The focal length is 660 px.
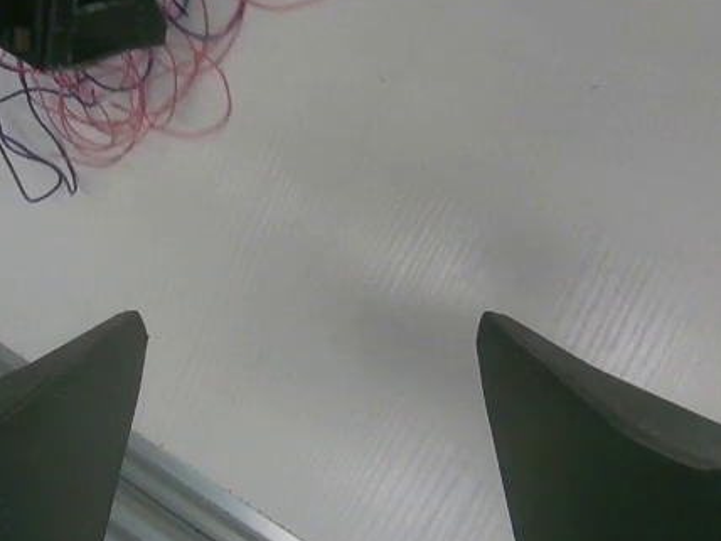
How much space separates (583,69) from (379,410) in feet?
0.628

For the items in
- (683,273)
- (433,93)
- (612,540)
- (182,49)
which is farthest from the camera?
(182,49)

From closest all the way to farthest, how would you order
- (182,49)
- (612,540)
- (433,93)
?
(612,540)
(433,93)
(182,49)

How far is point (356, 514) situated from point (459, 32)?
0.809 ft

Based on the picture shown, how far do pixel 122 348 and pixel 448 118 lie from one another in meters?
0.236

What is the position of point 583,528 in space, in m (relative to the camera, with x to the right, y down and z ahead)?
(0.032, 0.036, 0.096)

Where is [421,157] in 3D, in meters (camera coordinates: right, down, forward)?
(0.031, -0.057, 0.330)

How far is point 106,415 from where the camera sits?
0.402 feet

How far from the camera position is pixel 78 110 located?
368 mm

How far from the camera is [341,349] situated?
13.19 inches

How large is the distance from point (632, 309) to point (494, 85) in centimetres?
12.4

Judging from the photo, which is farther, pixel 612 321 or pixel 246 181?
pixel 246 181

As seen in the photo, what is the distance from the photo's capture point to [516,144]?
1.055ft

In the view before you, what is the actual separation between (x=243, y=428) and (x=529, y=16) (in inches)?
9.97

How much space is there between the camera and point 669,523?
0.073m

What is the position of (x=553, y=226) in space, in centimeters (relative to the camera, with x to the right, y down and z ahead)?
(9.1, -2.1, 31.7)

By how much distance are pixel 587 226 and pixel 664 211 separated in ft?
0.111

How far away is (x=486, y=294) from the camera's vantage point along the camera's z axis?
1.057ft

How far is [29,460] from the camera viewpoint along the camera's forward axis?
0.089 meters

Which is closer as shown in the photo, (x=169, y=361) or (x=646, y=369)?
(x=646, y=369)

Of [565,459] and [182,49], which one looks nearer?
[565,459]

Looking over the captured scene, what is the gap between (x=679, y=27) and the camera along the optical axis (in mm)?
310

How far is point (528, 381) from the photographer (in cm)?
11.8
